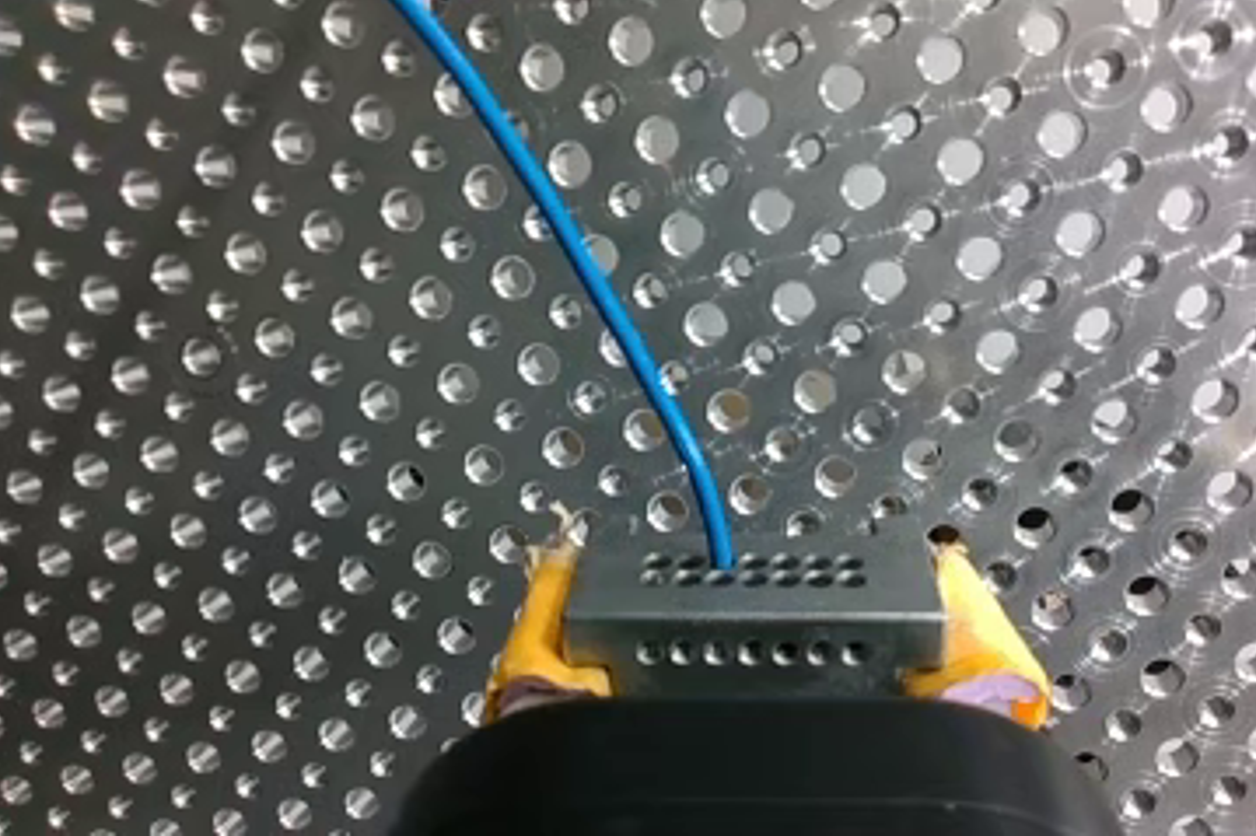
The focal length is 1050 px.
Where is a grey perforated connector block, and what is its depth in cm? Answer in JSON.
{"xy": [806, 624], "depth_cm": 11.1}
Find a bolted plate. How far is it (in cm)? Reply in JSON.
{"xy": [1033, 243], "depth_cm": 21.8}
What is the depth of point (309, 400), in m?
0.250
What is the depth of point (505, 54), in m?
0.224
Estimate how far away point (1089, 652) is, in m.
0.238
